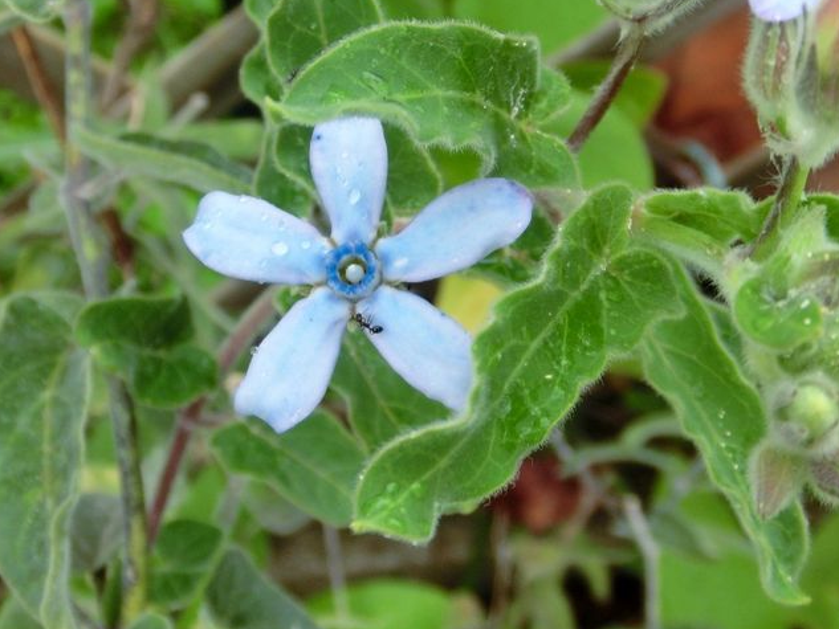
The cluster of buds near (809,370) sits 0.172 m from the camera.
The depth of the green leaf near (522,374) is 0.165 m.
